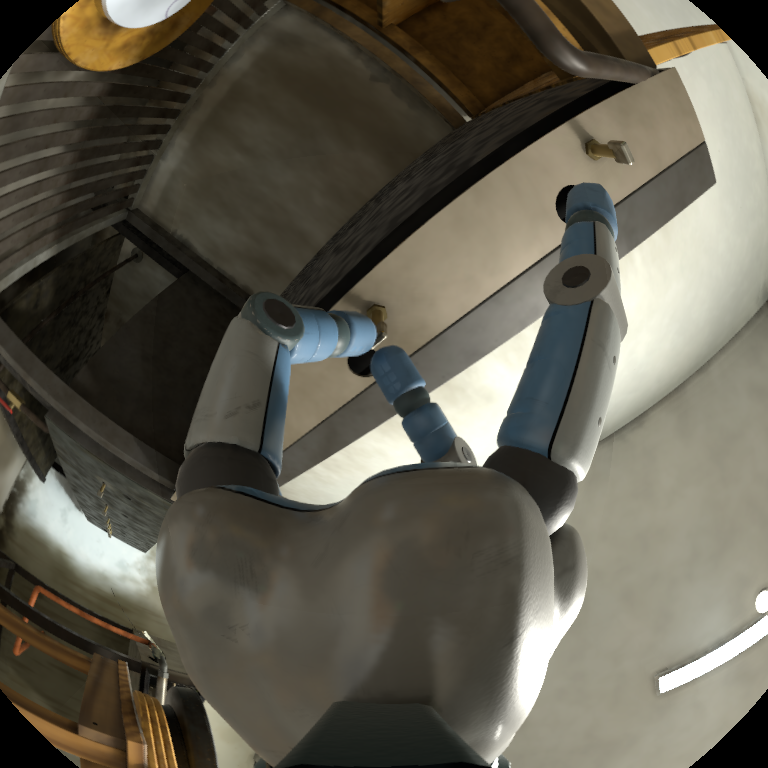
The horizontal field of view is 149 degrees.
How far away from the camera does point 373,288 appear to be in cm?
17.5

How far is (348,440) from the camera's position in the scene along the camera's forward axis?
27.2 centimetres

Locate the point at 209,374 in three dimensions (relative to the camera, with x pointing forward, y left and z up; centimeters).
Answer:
(6.5, 4.4, 0.2)

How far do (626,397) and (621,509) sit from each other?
60.7 centimetres

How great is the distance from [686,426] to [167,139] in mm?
2523

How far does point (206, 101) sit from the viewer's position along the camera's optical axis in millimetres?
433

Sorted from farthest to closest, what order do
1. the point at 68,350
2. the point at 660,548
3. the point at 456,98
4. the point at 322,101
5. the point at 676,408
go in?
the point at 676,408
the point at 660,548
the point at 68,350
the point at 322,101
the point at 456,98

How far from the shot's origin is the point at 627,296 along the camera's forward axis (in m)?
0.832

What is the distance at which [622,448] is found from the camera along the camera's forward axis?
1.297 meters

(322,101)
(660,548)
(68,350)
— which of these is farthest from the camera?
(660,548)

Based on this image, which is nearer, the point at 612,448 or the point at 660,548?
the point at 660,548

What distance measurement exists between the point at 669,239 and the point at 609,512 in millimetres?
1360

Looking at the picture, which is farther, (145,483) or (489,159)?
(145,483)

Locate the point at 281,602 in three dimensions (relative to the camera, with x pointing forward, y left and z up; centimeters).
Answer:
(3.1, 1.4, -3.0)

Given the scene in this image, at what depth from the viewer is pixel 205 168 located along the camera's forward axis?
0.574m

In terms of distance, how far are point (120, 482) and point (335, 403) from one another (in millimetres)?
530

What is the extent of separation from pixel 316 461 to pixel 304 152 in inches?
29.76

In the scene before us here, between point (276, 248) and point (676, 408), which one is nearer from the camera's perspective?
point (276, 248)

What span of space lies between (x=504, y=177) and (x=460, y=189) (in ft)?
0.133

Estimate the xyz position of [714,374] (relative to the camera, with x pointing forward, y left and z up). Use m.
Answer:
(0.951, -1.957, 0.056)

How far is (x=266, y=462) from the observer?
57mm

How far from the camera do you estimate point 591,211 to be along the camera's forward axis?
72mm

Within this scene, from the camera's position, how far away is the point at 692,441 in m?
0.950
